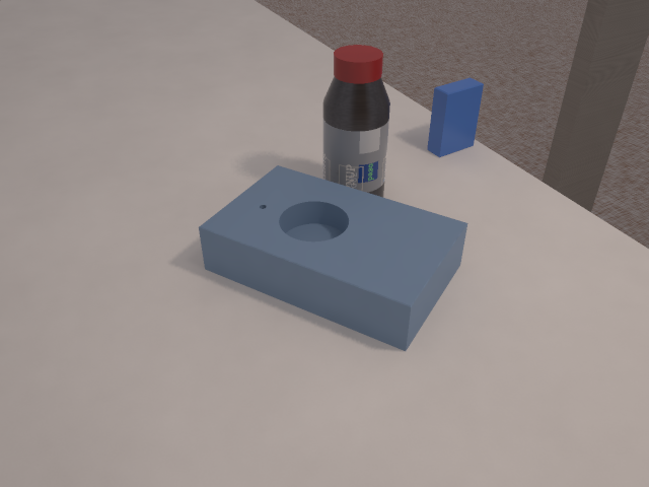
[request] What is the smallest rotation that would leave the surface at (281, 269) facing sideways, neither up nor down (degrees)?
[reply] 0°
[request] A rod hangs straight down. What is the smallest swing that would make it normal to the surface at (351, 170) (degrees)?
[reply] 90°
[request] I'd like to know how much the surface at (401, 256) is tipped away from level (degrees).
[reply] 0°
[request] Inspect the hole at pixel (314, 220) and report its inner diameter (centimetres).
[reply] 4.0cm
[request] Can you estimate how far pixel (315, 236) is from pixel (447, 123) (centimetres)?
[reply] 15.9cm
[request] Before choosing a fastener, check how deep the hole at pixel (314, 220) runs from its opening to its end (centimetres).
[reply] 1.7cm
